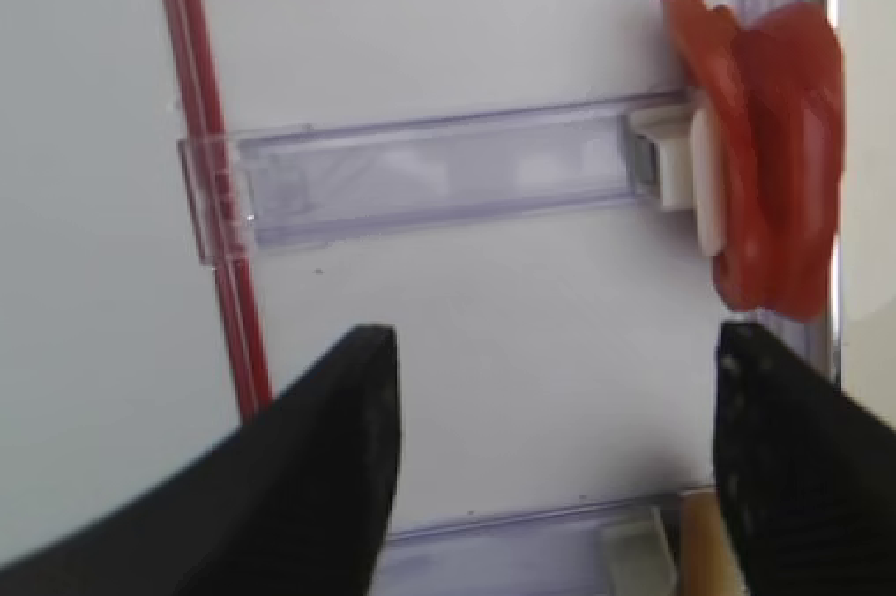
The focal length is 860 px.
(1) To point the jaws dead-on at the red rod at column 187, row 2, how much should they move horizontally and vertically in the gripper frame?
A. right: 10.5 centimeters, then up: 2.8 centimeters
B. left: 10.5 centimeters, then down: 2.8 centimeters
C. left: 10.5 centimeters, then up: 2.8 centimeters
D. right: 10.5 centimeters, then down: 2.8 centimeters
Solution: C.
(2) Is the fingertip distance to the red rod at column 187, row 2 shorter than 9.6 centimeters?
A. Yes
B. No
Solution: B.
